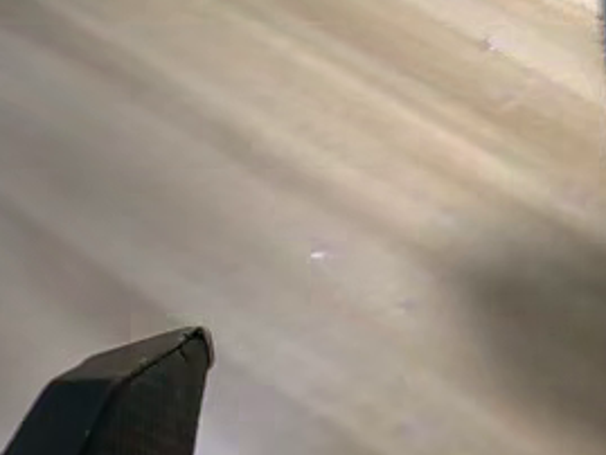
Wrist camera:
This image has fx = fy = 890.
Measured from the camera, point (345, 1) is 15.5 centimetres away.
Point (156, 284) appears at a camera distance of 15.6 centimetres.
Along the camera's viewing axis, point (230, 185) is 15.5 centimetres out.
